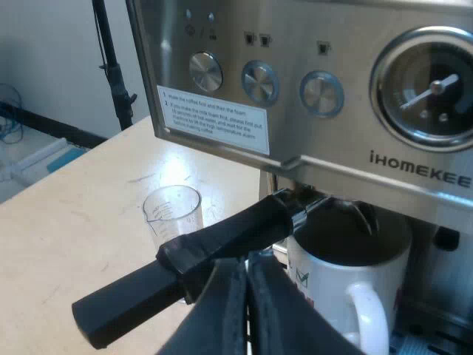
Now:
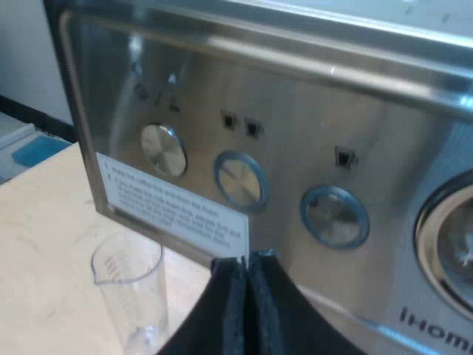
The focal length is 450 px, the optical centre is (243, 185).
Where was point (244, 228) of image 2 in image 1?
[263, 119]
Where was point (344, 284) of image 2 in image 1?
[332, 145]
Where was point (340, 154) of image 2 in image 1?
[320, 45]
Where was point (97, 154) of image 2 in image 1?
[157, 86]
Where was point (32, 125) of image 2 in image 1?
[63, 139]
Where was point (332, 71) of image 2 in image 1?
out of view
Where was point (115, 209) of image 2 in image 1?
[170, 130]
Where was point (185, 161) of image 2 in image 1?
[221, 76]
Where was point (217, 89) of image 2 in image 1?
[241, 17]
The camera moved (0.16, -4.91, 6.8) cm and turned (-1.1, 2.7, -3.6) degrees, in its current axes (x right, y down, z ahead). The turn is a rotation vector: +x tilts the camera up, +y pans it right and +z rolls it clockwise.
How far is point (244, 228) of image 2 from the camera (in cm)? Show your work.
Match in image 1: (263, 119)
Lens distortion: small
With the camera's turn undone = (263, 119) rotated by (1.1, -2.7, 3.6) degrees = (246, 111)
Shift in y = 111 - 228 = -117 px
Pixels from centre = 111 - 185 = -74 px
Depth = (focal length · move down - pixels from centre · move ahead) / shift = (450 · (-4.91) - (-74) · 6.8) / (-117) = (-2209.5 - (-503.2)) / (-117) = -1706.3 / (-117) = 14.6 cm
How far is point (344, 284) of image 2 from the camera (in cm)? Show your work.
Match in image 1: (332, 145)
Lens distortion: small
With the camera's turn undone = (332, 145) rotated by (1.1, -2.7, 3.6) degrees = (313, 142)
Shift in y = 142 - 284 = -142 px
Pixels from centre = 142 - 185 = -43 px
Depth = (focal length · move down - pixels from centre · move ahead) / shift = (450 · (-4.91) - (-43) · 6.8) / (-142) = (-2209.5 - (-292.4)) / (-142) = -1917.1 / (-142) = 13.5 cm
